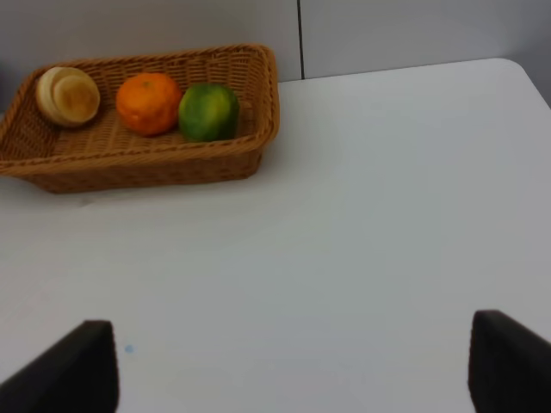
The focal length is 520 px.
Input: From the camera, how far is pixel (247, 385), in metres? Just the number.
Output: 0.398
Input: Give me the range from the camera to pixel (14, 319). Use metres. Just the number.
Output: 0.459
Input: Does pixel (414, 65) lie beyond 0.5 m of the camera? True or false?
Output: true
Input: If I'm looking through this camera, how far away is pixel (108, 65), in metres? Just the number.
Output: 0.622
Input: Depth estimate for pixel (109, 115), please. Use metres. Just the number.
Output: 0.645
Input: What's the distance from my viewpoint to pixel (297, 218), in metres? Just the number.
Output: 0.513
Input: How much distance separates the camera from pixel (291, 240), in metres? Just the number.
Output: 0.495
Input: Could you tell me how far apart pixel (247, 385) and pixel (291, 240) really are, in metres? Just the number.
Output: 0.147
